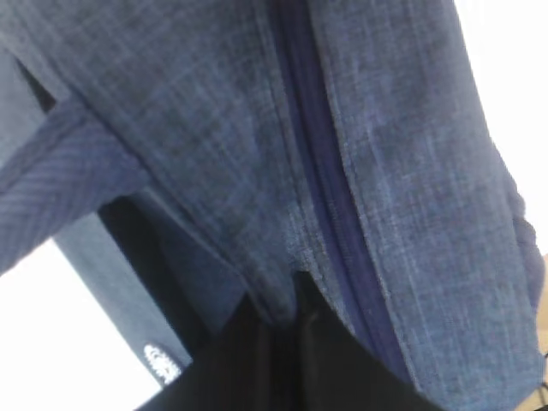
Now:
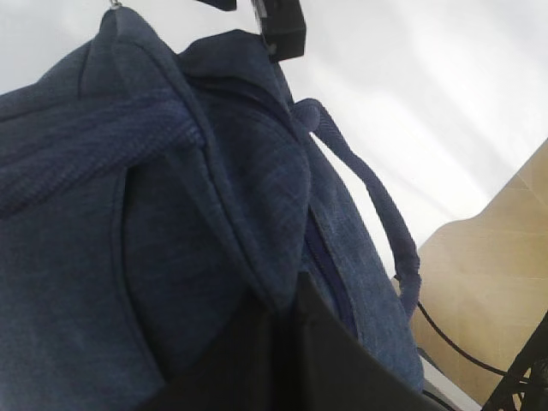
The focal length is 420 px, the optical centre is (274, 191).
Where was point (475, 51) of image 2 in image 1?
out of view
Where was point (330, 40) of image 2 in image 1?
out of view
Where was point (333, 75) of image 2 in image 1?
out of view
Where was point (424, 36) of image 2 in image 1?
out of view
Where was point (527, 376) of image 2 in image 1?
out of view
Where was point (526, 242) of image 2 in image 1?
out of view
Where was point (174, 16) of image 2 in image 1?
out of view
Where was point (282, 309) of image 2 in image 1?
on the gripper
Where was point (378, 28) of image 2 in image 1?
out of view
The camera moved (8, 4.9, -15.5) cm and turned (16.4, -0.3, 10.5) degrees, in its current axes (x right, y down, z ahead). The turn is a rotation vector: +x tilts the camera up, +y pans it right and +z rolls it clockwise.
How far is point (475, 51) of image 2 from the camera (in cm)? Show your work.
Match in image 1: out of view, so can't triangulate
Depth by eye ≈ 54.5 cm
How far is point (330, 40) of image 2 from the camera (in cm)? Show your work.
Match in image 1: out of view, so can't triangulate
Depth by eye ≈ 50.6 cm
